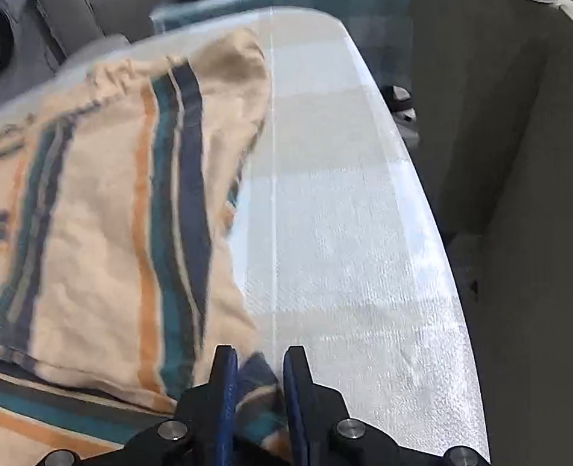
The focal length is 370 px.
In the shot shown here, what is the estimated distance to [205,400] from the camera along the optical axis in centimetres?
8.4

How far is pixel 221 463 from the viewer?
0.215 ft

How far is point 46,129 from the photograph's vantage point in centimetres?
29.6

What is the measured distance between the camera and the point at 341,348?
147 millimetres

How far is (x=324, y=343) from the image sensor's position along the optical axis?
0.149 meters

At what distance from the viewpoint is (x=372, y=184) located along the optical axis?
192mm

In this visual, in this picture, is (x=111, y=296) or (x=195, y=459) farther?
(x=111, y=296)

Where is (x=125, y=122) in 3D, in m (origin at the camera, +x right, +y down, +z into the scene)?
(-0.124, -0.089, 0.263)

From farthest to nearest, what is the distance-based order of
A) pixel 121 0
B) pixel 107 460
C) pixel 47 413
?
pixel 121 0 > pixel 47 413 > pixel 107 460

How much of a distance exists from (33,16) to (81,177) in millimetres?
1734

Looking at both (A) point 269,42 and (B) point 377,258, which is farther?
(A) point 269,42

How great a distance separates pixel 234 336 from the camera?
0.499 ft

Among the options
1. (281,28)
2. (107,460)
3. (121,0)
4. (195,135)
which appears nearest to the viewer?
(107,460)

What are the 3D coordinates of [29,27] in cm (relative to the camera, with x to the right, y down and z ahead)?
(-133.6, -115.9, 140.2)

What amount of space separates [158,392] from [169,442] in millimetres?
82

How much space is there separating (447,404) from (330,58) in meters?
0.258

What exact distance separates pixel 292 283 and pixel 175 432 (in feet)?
0.340

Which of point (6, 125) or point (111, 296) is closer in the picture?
point (111, 296)

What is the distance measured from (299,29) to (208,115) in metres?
0.154

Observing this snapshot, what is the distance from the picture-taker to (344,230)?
0.585ft

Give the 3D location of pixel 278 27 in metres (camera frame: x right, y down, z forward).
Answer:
(-0.004, -0.205, 0.327)

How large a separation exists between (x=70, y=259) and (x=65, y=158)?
110 millimetres

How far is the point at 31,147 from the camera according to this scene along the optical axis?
0.934 feet
